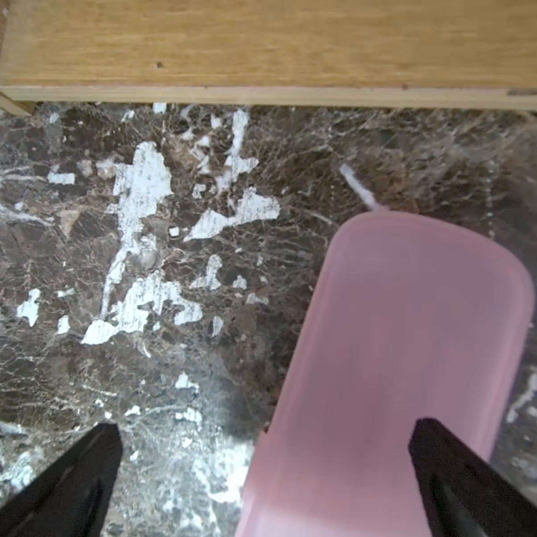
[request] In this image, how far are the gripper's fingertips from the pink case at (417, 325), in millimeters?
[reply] 79 millimeters
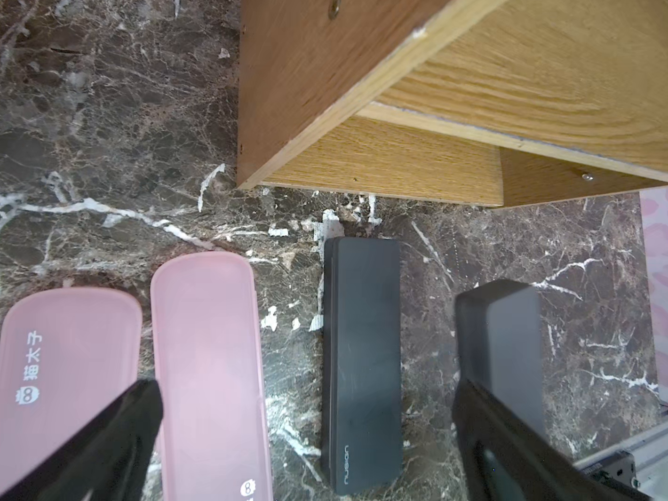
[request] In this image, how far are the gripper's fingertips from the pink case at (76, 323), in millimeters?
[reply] 173 millimeters
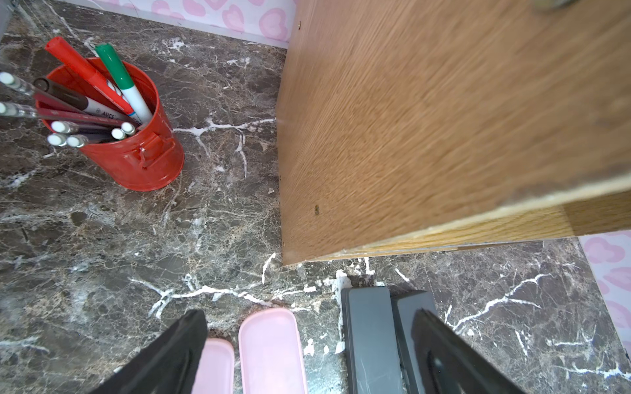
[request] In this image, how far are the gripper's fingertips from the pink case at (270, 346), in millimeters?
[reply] 216 millimeters
